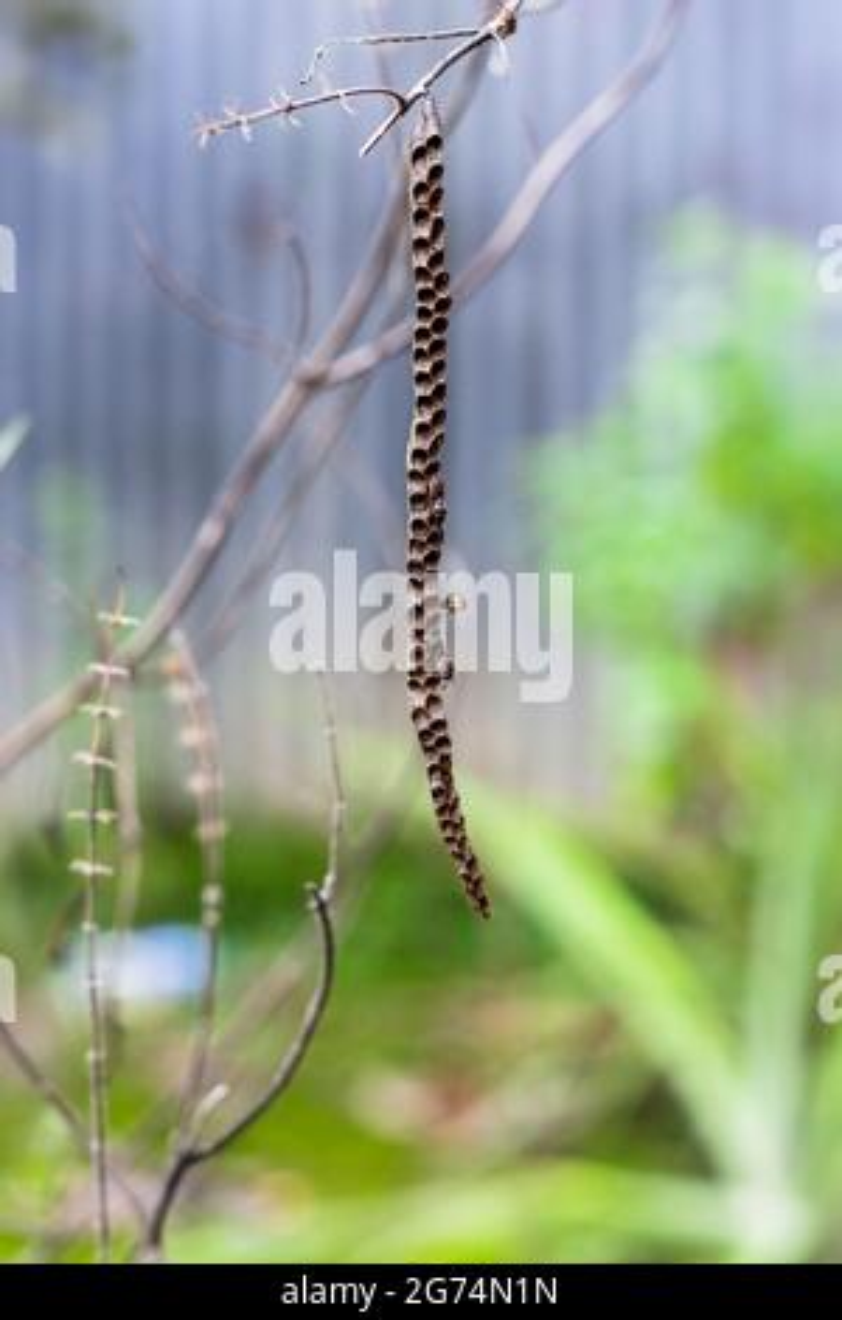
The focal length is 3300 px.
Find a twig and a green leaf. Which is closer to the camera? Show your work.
Twig: at (88, 919), depth ≈ 71.4 cm
Green leaf: at (618, 959), depth ≈ 176.2 cm
Compare the depths: 71.4 < 176.2
Answer: twig
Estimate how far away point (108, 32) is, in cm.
237.2
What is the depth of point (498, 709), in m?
2.368
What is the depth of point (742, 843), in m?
1.983
